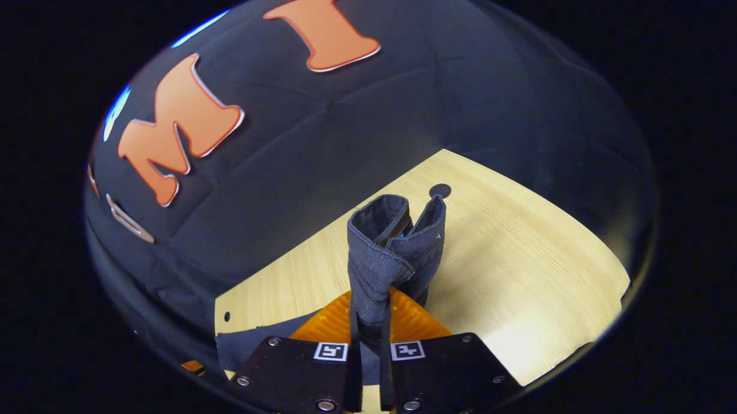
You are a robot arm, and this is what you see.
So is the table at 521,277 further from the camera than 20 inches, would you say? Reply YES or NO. NO
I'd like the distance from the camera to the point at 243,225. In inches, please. 17.0
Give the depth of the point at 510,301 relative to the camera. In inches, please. 7.7
